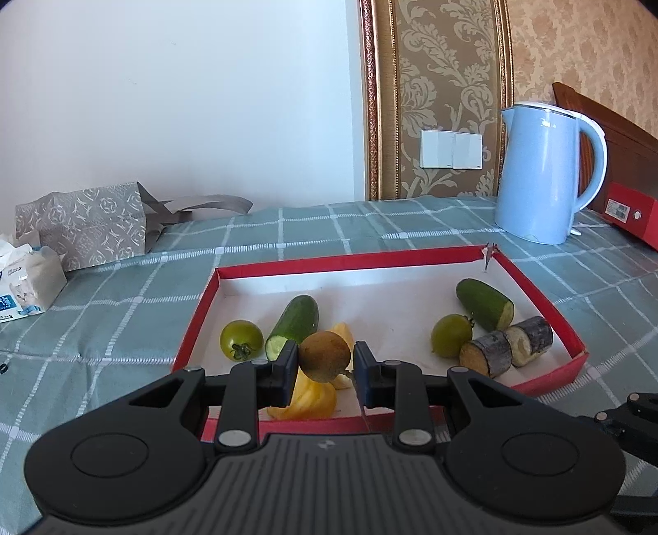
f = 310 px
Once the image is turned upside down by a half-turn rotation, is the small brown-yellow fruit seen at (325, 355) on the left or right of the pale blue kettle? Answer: right
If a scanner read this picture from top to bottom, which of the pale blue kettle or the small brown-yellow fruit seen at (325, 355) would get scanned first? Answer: the pale blue kettle
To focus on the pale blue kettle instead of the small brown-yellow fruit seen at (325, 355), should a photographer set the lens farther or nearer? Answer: farther
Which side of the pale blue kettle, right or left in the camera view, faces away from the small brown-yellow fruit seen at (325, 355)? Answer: right
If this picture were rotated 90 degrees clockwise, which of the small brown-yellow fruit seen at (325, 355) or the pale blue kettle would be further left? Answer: the small brown-yellow fruit
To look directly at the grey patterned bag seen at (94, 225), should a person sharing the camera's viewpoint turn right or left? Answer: left
